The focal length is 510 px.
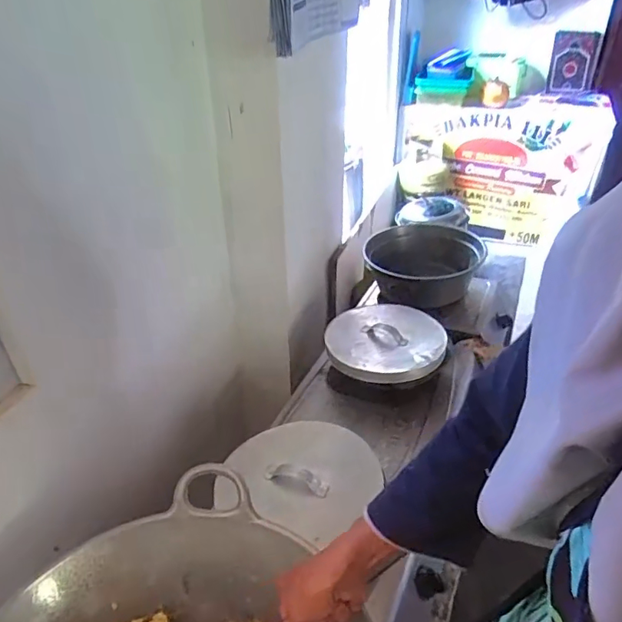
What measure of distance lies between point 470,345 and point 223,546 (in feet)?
2.414

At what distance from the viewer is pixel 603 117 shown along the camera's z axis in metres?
2.227

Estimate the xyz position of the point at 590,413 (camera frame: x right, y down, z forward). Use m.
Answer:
(0.114, 0.042, 0.203)

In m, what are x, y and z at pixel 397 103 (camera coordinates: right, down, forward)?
(0.389, -0.929, 2.312)

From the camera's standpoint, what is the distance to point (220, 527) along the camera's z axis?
0.647 m

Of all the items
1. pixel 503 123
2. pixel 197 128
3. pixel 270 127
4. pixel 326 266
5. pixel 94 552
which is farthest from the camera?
pixel 503 123

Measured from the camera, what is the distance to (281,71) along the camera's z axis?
83.1cm

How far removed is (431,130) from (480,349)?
1538mm

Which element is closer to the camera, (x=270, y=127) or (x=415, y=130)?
(x=270, y=127)

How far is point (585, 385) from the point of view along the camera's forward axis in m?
0.209

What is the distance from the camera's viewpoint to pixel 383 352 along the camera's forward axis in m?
1.020

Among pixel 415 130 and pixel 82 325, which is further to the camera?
pixel 415 130

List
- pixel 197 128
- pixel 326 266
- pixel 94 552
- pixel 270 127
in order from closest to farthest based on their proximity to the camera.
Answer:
pixel 94 552
pixel 197 128
pixel 270 127
pixel 326 266

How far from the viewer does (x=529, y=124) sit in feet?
7.338

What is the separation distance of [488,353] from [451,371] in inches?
6.91

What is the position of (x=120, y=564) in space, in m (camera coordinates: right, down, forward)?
(-0.235, 0.313, 0.625)

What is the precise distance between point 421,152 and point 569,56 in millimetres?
807

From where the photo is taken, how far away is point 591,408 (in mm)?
203

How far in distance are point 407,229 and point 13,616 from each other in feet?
3.830

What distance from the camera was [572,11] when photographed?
7.469 feet

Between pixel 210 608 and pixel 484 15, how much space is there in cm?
249.0

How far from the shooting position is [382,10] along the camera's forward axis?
1.924 meters

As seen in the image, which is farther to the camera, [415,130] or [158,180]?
[415,130]
